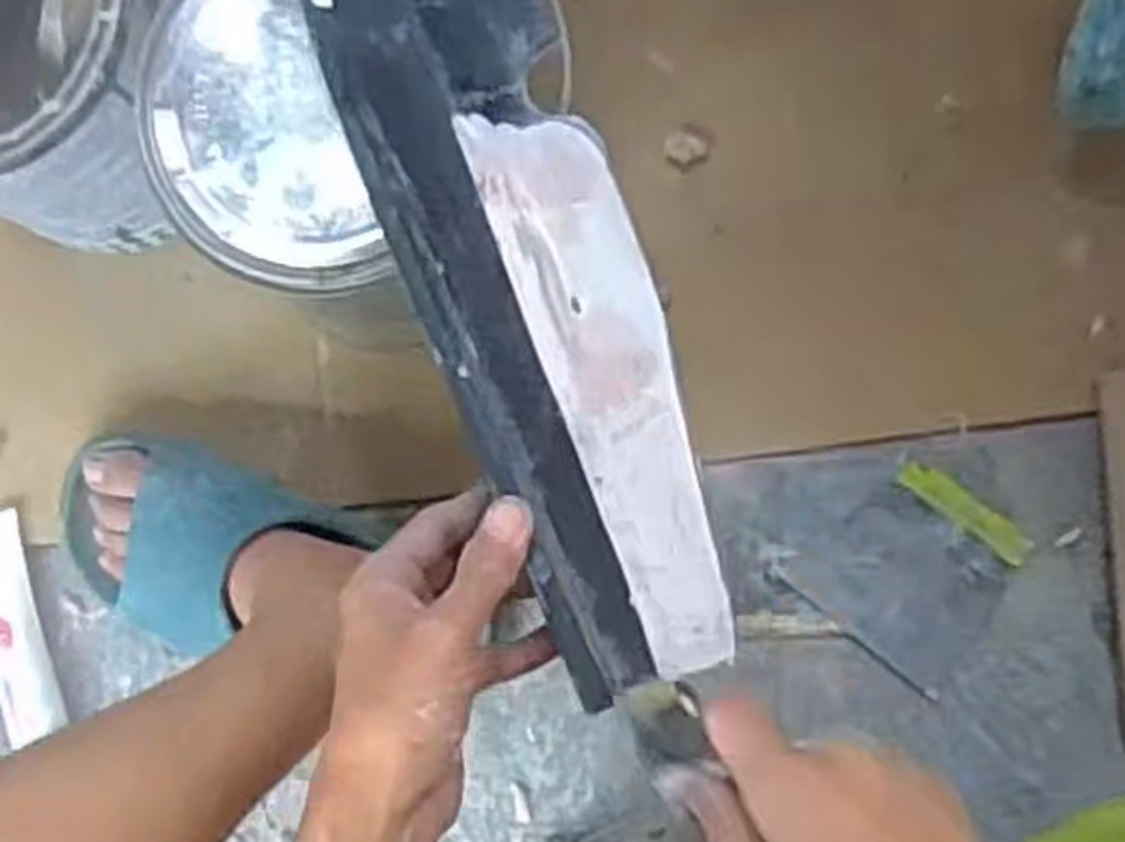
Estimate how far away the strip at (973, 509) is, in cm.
69.0
